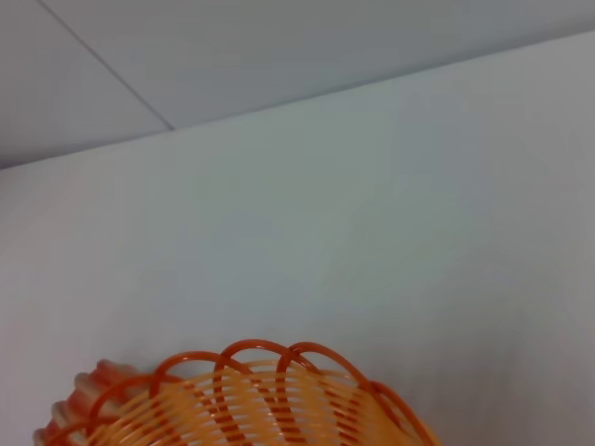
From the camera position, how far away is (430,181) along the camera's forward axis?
1.091 ft

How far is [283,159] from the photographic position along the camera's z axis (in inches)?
16.86

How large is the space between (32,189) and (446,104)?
499 millimetres

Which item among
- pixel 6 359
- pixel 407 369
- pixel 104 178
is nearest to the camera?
pixel 407 369

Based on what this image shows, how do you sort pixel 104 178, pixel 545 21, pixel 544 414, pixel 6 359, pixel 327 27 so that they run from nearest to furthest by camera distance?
pixel 544 414 < pixel 545 21 < pixel 327 27 < pixel 6 359 < pixel 104 178

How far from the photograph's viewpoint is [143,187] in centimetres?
52.9

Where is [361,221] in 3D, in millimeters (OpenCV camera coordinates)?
(37, -1, 345)

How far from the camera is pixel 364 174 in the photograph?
0.37 meters

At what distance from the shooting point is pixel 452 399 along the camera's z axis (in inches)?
9.92

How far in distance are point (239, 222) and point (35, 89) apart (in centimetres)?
29.2

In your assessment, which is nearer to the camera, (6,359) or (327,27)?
(327,27)

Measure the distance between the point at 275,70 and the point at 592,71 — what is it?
21.4cm

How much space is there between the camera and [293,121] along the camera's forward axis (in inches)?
17.71

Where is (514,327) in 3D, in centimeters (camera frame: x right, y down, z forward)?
(9.2, 4.5, 25.4)

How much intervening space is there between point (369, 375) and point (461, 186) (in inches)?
4.37

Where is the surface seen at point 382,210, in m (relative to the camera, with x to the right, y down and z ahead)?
(0.049, -0.007, 0.341)

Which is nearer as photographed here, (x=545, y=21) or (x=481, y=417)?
(x=481, y=417)

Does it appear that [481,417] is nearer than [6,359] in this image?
Yes

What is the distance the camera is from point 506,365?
0.809 feet

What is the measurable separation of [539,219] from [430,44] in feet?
0.49

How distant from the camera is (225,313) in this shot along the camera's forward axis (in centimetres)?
36.8

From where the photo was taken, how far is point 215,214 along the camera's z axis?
43.8 centimetres

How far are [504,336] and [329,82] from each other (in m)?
0.24
